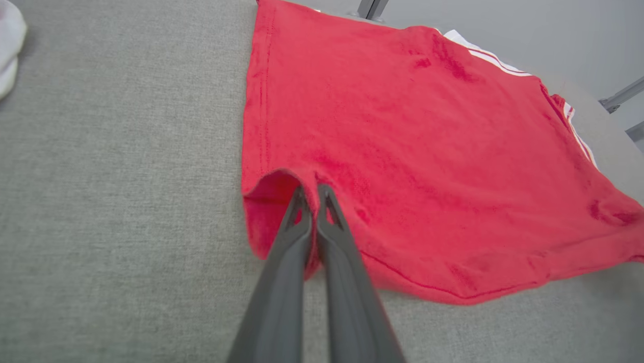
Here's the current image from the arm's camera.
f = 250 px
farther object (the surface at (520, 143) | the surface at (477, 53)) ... surface at (477, 53)
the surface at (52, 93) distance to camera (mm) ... 152
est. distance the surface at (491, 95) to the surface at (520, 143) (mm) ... 70
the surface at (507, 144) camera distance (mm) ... 255
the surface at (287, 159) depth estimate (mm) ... 175
